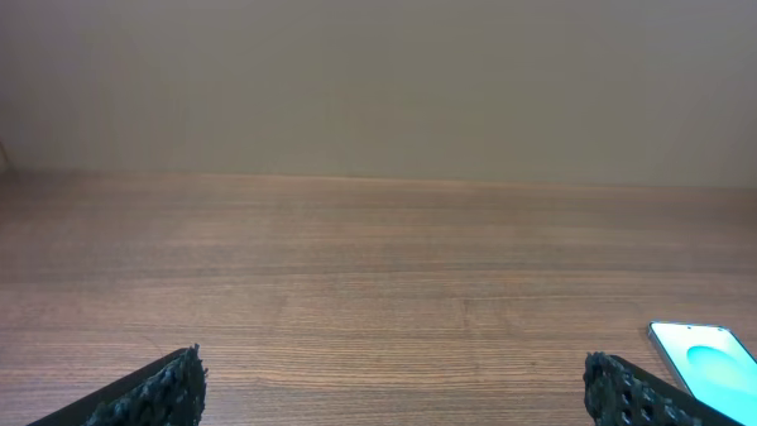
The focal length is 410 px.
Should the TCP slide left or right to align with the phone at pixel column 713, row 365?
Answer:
Right for the phone at pixel column 713, row 365.
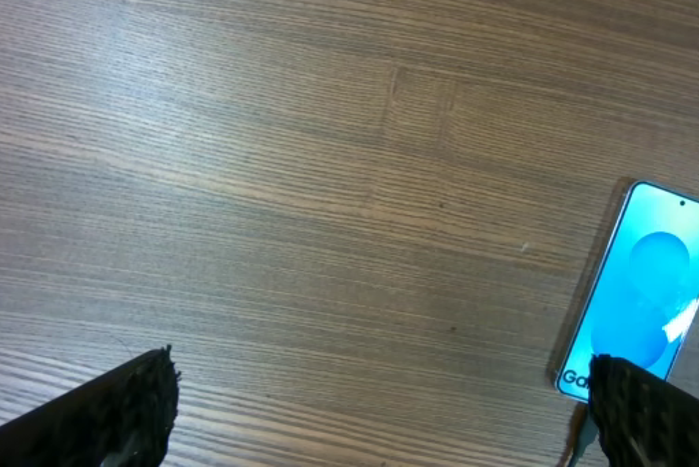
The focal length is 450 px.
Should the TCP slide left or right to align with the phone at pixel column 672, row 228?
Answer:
Right for the phone at pixel column 672, row 228.
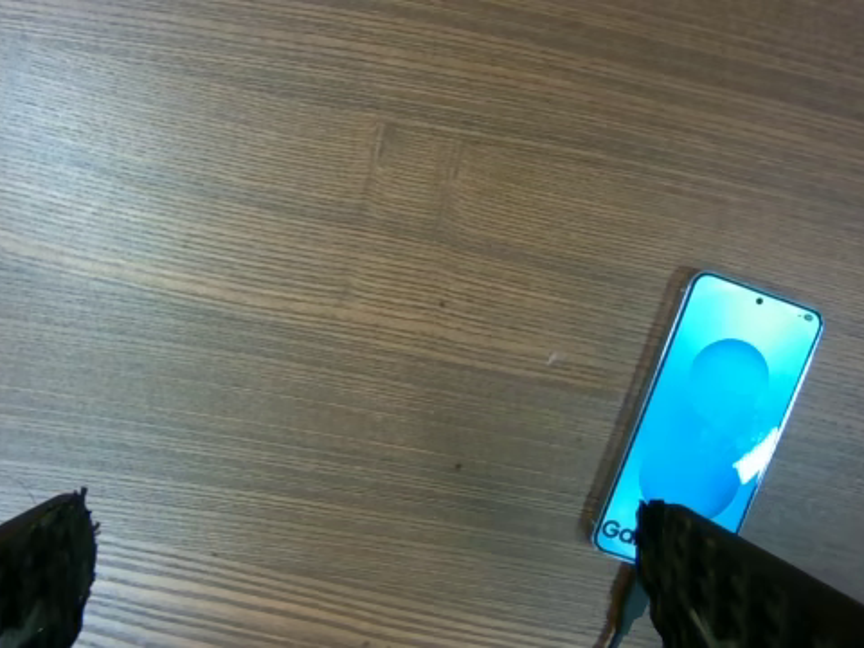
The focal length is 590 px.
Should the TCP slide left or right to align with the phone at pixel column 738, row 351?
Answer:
Right for the phone at pixel column 738, row 351.
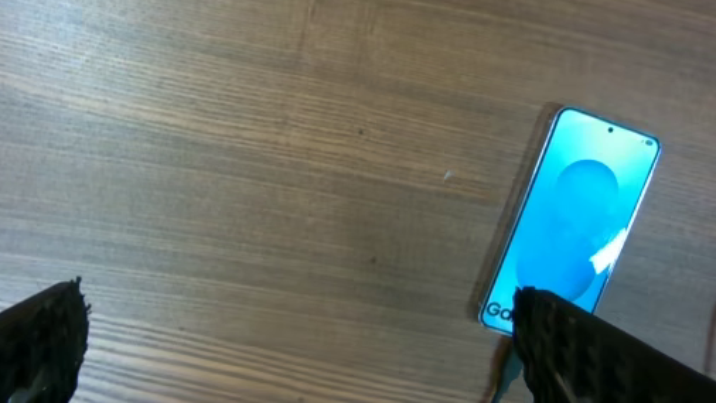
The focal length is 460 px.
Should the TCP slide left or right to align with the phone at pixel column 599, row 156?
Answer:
Right for the phone at pixel column 599, row 156.
